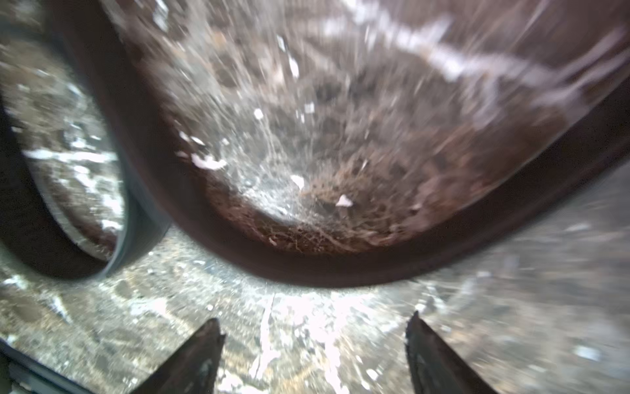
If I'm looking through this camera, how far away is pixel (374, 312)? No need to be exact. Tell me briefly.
The estimated depth of pixel (374, 312) from the camera is 14 cm.
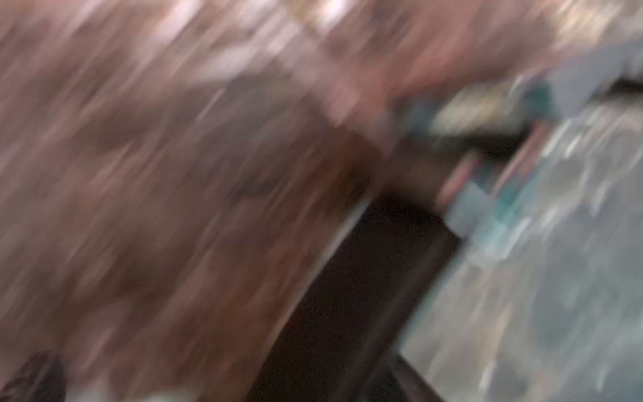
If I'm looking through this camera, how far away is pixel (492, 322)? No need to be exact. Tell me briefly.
The estimated depth of pixel (492, 322) from the camera is 15 cm.
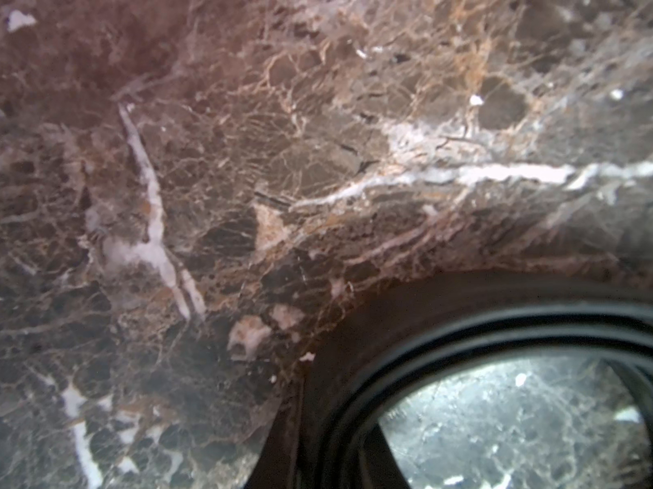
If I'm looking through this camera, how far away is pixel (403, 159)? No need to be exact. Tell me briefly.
The estimated depth of pixel (403, 159) from the camera is 8 cm.
